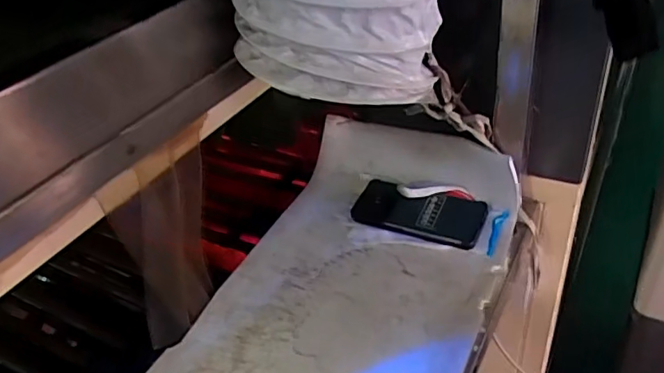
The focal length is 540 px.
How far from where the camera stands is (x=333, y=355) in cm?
57.1

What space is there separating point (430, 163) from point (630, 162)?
1.26 meters

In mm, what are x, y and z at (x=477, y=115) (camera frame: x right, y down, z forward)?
(168, -82, 617)

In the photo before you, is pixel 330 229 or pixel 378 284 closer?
pixel 378 284

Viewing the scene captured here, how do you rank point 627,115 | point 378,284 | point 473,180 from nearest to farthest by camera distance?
1. point 378,284
2. point 473,180
3. point 627,115

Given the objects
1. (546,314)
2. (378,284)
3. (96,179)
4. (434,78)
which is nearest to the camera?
(96,179)

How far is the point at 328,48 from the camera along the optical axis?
490mm

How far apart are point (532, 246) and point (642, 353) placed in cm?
34.5

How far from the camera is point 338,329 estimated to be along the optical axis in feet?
1.95

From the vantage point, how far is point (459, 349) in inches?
21.63

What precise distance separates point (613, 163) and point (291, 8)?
4.927 ft

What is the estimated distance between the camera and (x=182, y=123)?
541mm

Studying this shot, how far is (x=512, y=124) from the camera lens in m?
0.64

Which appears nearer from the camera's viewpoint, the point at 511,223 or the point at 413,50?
the point at 413,50

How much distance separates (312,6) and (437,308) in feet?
1.14

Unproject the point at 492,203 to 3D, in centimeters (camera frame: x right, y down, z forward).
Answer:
(20.9, 2.2, 69.5)

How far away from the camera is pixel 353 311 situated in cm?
61.5

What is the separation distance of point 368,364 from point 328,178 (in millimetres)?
307

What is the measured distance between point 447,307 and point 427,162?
0.23 metres

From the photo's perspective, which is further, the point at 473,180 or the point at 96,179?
the point at 473,180

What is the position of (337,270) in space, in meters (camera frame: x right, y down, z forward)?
(0.007, 0.103, 0.662)

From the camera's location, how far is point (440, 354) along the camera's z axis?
546mm

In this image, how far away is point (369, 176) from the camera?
2.530ft
